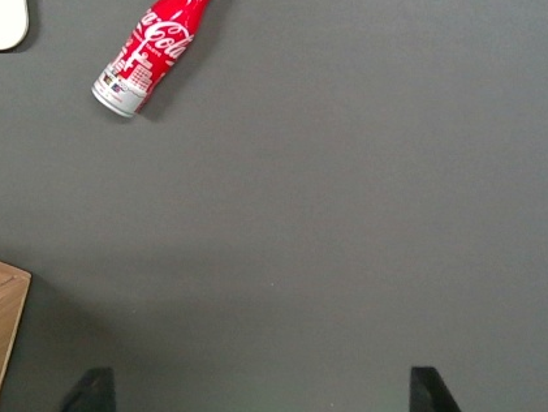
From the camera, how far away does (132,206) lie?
0.60 meters

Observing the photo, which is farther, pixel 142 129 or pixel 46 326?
pixel 46 326

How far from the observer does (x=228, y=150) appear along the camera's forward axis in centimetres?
58.0

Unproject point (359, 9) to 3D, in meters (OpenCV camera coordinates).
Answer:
(0.093, -0.212, 0.538)

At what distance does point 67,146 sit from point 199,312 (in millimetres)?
254

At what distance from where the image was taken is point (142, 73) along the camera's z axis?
51.6 centimetres

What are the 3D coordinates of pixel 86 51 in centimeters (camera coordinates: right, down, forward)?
(-20.9, -17.3, 56.4)

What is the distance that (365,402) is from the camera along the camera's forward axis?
2.119 feet

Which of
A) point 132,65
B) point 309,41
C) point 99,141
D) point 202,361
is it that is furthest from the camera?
point 202,361

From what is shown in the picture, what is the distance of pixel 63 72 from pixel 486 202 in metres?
0.51

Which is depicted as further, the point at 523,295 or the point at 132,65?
the point at 523,295

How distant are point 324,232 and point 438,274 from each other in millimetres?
147

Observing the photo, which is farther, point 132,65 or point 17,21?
point 17,21

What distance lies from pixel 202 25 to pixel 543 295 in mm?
513

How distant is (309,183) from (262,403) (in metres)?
0.30

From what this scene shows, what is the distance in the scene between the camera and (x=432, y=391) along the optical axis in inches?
4.72

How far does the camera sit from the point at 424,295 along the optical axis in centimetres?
60.8

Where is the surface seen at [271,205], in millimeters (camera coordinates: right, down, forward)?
(-3, -1, 592)

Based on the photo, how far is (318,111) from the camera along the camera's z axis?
565 millimetres

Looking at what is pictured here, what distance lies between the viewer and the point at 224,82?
56.3cm

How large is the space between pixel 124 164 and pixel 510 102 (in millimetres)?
447

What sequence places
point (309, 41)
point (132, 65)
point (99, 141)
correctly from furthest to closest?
point (99, 141) → point (309, 41) → point (132, 65)

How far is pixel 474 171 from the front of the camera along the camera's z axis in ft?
1.87
